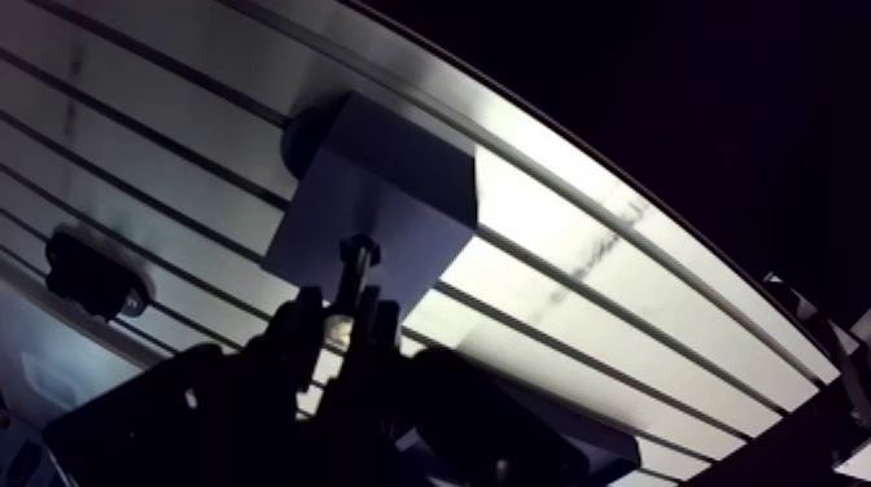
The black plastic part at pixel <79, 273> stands three centimetres high.
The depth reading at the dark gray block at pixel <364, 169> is nineteen centimetres.
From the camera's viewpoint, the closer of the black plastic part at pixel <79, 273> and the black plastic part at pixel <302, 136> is the black plastic part at pixel <302, 136>.
